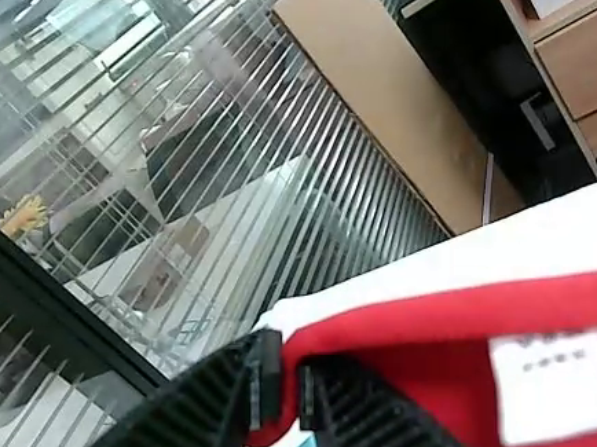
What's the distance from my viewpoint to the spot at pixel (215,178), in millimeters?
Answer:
1083 mm
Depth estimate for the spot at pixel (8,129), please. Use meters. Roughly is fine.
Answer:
0.82 m
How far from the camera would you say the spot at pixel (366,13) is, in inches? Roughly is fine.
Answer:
61 in
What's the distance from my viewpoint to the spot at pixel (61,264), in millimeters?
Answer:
810 mm
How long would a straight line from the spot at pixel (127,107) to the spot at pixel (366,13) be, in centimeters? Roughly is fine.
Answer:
78 cm
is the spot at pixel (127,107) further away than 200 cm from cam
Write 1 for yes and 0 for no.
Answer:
0
